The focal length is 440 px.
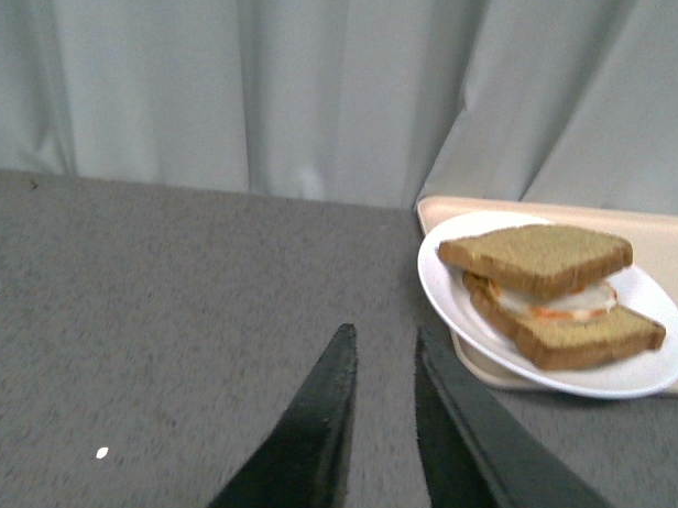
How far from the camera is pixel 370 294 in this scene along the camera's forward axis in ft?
1.351

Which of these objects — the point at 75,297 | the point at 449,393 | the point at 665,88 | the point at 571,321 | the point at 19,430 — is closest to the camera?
the point at 449,393

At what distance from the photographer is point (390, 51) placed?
1.391 feet

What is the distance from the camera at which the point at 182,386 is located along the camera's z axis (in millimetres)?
311

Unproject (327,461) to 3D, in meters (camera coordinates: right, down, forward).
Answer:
(-0.002, 0.030, 0.062)

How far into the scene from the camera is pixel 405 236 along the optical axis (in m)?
0.491

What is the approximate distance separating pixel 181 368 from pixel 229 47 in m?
0.310

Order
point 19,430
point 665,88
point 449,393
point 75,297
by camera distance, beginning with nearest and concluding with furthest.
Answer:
point 449,393
point 19,430
point 75,297
point 665,88

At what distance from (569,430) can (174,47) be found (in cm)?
48.5

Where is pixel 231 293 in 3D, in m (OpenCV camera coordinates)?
(-0.096, 0.035, 0.393)

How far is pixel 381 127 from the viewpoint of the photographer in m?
0.473

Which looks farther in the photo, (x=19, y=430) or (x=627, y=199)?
(x=627, y=199)

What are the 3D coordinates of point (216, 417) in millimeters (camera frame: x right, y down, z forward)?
(-83, 111, 295)

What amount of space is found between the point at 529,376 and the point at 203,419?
225 mm

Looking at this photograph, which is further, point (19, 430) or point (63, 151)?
point (63, 151)

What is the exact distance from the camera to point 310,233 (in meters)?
0.478

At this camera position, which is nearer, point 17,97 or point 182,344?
point 182,344

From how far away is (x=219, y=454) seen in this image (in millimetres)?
275

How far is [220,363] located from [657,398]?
347 millimetres

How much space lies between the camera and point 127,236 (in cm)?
44.1

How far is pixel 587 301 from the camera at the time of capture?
0.352 metres

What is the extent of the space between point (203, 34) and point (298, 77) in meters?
0.100

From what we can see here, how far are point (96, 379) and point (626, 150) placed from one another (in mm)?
581
